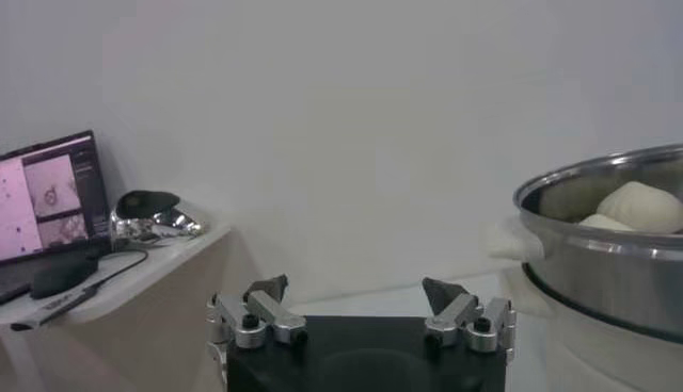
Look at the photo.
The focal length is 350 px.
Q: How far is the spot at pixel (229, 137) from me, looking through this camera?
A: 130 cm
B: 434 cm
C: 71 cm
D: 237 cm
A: C
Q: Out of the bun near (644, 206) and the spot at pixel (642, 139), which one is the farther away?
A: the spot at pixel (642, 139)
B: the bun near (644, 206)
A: A
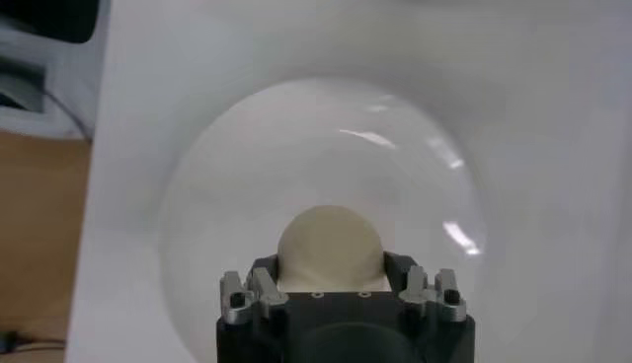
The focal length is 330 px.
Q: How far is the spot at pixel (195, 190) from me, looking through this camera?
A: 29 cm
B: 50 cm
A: A
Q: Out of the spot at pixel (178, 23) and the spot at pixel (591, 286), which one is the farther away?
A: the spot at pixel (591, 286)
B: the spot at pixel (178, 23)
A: A
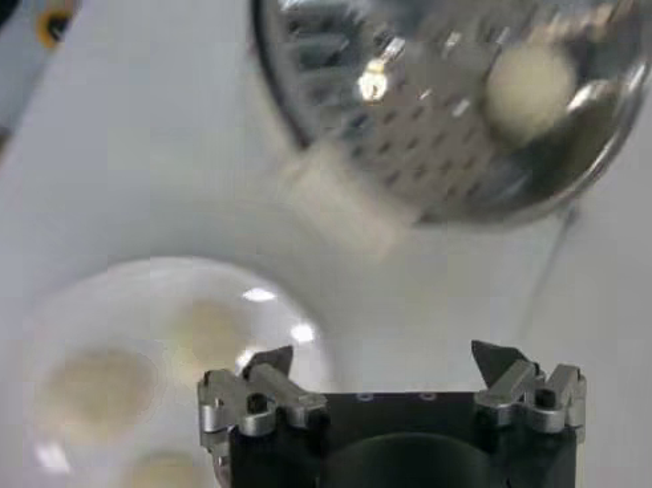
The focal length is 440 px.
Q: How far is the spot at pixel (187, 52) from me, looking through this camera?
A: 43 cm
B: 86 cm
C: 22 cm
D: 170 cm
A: A
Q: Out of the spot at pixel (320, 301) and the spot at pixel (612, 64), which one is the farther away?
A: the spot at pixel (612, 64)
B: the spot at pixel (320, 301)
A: B
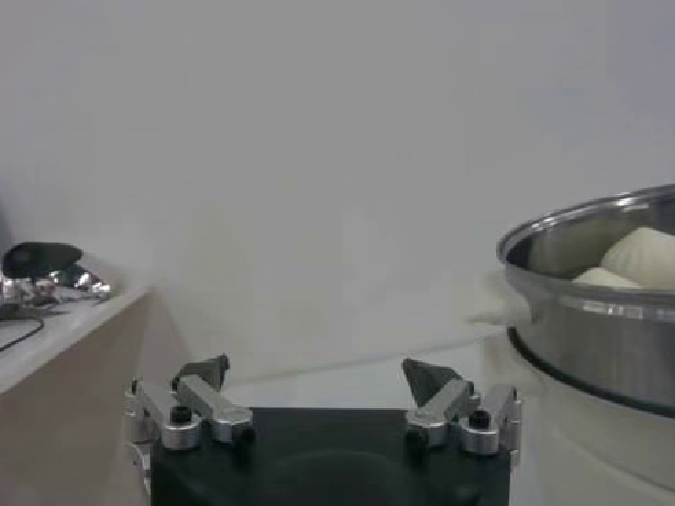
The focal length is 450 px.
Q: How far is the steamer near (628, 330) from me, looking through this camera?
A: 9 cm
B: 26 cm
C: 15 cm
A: B
